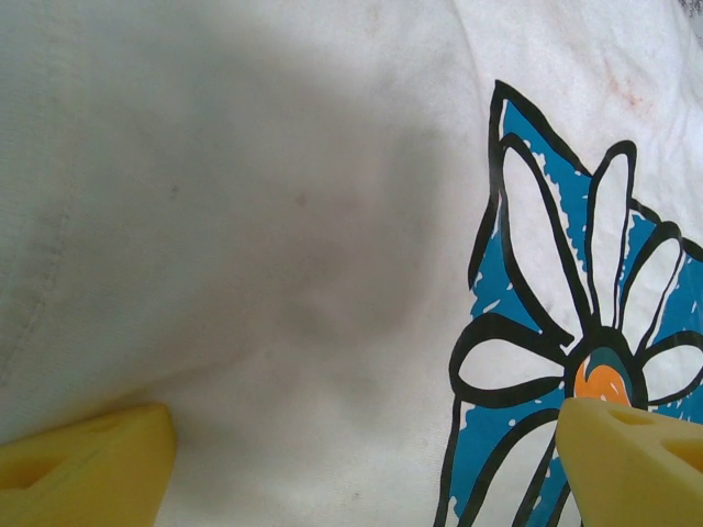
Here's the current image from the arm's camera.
nearest to cam (the white cloth seen at (275, 220)|the daisy seen at (593, 362)):
white cloth
the spot at (375, 397) distance from viewpoint (mm):
121
nearer to lens (the spot at (58, 88) / the spot at (461, 19)):
spot at (58, 88)
